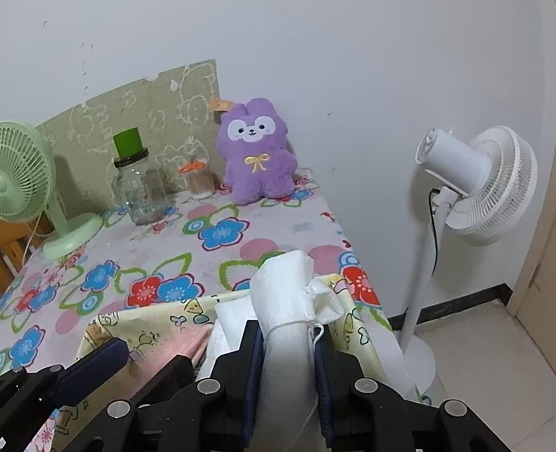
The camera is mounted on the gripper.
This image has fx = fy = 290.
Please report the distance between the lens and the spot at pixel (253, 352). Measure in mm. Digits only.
93
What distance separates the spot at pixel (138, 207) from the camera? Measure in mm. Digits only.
522
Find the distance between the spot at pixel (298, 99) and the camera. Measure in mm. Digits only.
602
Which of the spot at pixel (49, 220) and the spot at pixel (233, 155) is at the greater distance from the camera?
spot at pixel (49, 220)
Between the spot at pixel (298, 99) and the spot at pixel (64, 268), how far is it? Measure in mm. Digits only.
599
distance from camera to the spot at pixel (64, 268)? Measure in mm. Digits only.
464
